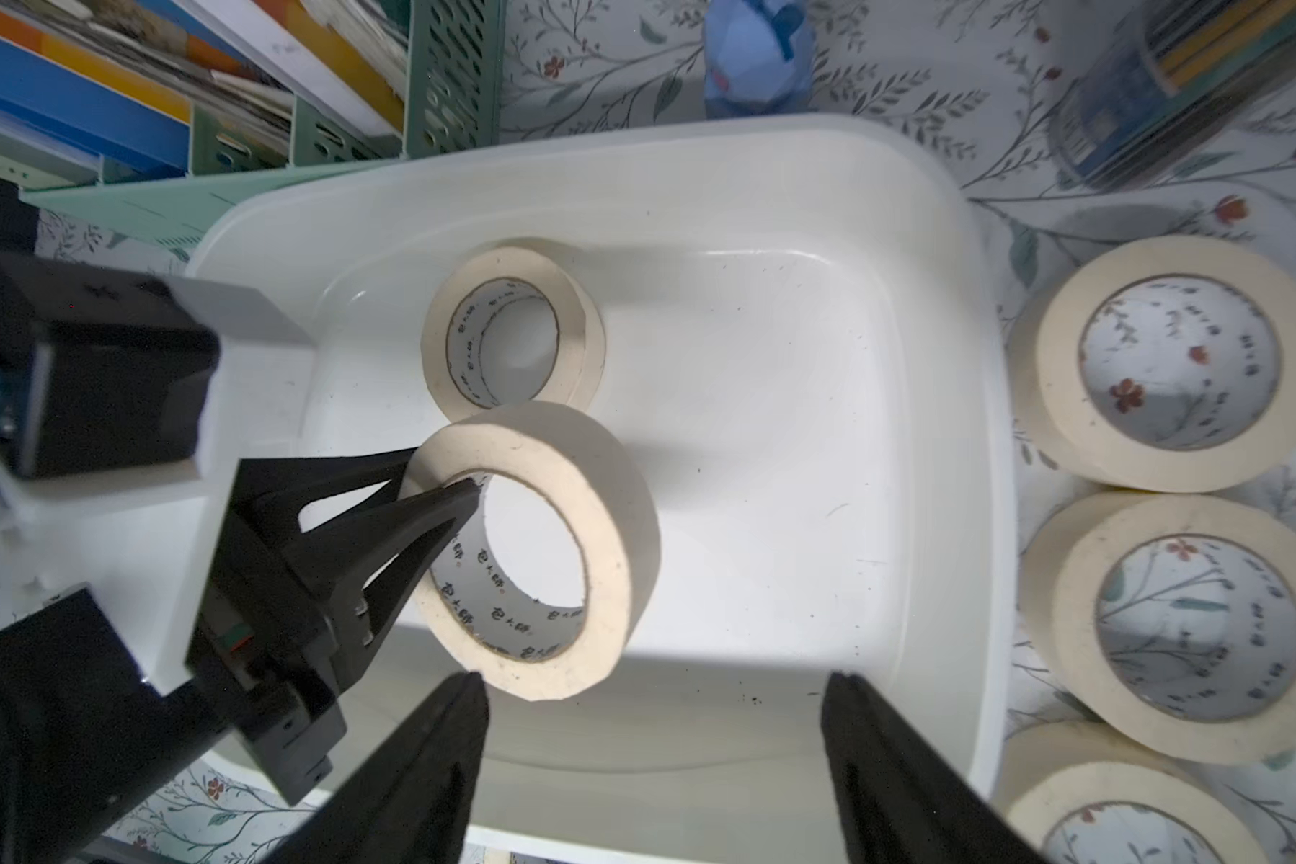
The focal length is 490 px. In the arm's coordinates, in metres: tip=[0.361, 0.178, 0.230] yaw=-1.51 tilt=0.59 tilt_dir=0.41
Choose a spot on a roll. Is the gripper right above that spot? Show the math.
Roll: at (1168, 362)
Spot straight below the gripper: (740, 544)
Gap right in the image ≈ 0.234 m
Gap up in the image ≈ 0.100 m
Image right, in the arm's axes = (cos(yaw), sin(yaw)) = (cos(-1.51), sin(-1.51)) = (0.061, -0.998)
Image up, in the arm's axes = (-sin(yaw), cos(yaw)) = (0.998, 0.061)
Move = gap right × image right + gap up × image up = 0.234 × (0.061, -0.998) + 0.100 × (0.998, 0.061) = (0.114, -0.227) m
New position = tip + move = (0.361, 0.178) + (0.114, -0.227) = (0.475, -0.049) m
Length of the move = √(0.114² + (-0.227)²) = 0.254 m
Lined up (within 0.02 m)? 0.254 ≥ 0.02, so no
